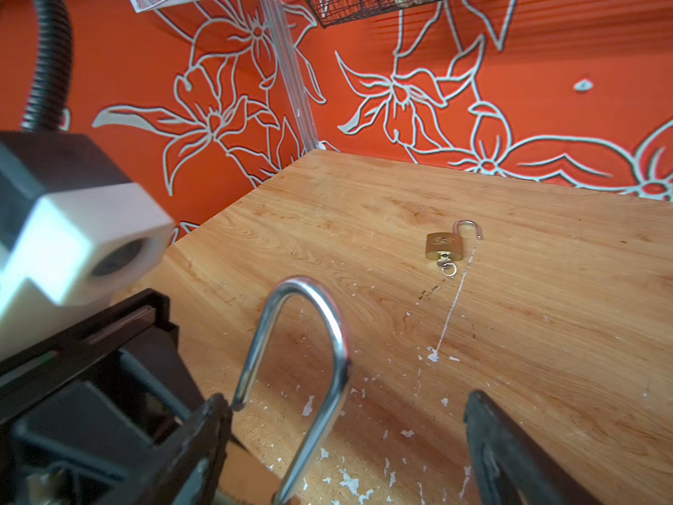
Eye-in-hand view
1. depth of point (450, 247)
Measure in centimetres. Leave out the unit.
38.7
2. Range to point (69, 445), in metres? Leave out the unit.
0.102
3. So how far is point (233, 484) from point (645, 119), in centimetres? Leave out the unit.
57.5
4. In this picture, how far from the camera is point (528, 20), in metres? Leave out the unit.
0.384
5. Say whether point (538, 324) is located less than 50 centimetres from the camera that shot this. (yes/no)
yes
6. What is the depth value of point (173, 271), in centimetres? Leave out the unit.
54.5
